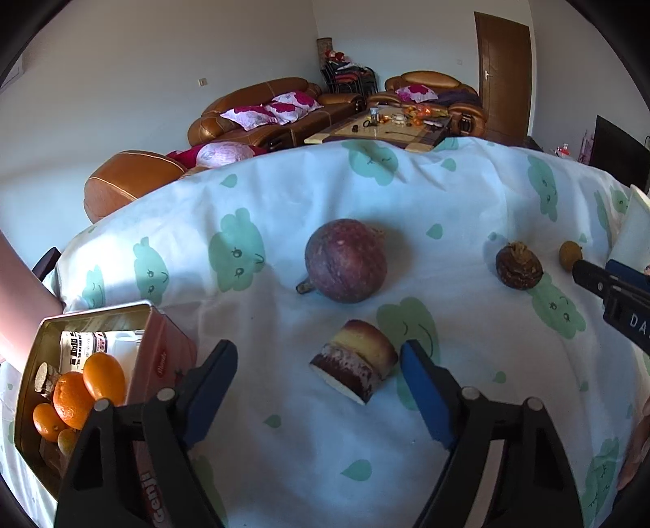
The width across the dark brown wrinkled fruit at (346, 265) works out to 0.047 metres.
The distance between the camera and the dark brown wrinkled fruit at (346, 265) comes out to 0.127 metres.
